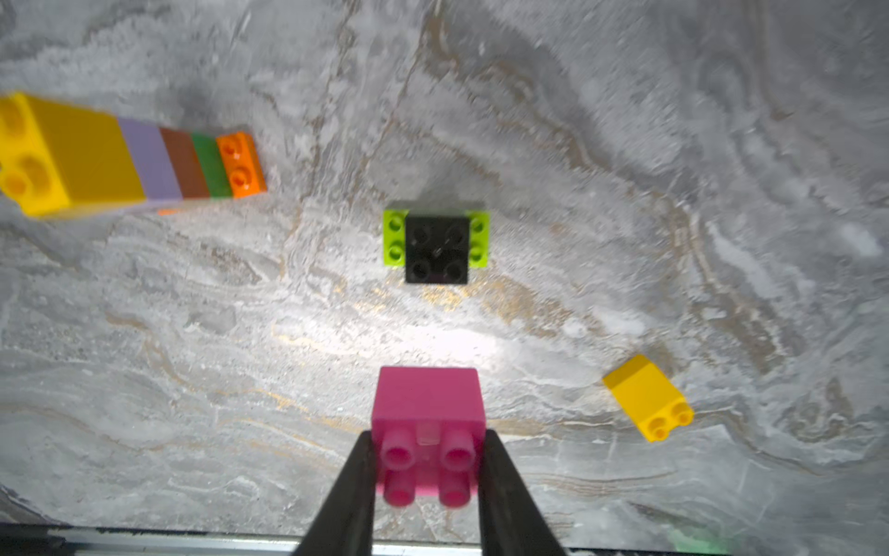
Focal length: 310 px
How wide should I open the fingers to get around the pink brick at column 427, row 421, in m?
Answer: Around 0.030m
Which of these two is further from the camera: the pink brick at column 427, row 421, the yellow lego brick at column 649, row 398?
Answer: The yellow lego brick
